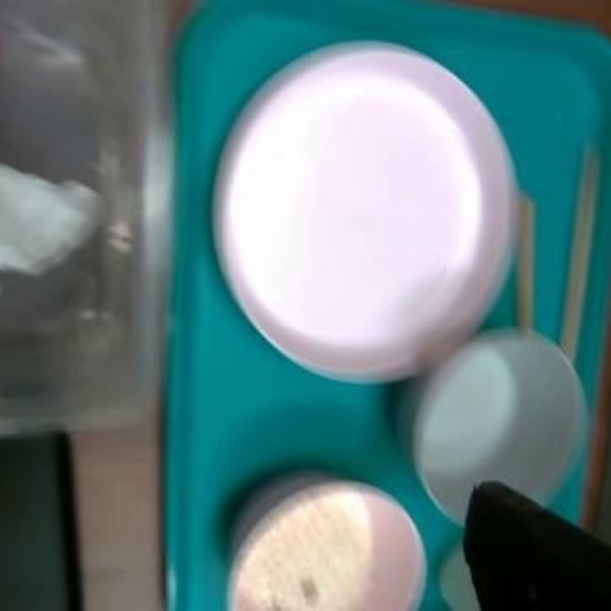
fingertips to the white cup seen at (x=498, y=431) ... 0.348 meters
forward reach from the fingertips to the small plate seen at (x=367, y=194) ... 0.257 meters
the teal tray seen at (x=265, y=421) offset from the gripper tips along pointing direction ... 0.202 meters
left/right shift for the teal tray ... 0.022 meters right
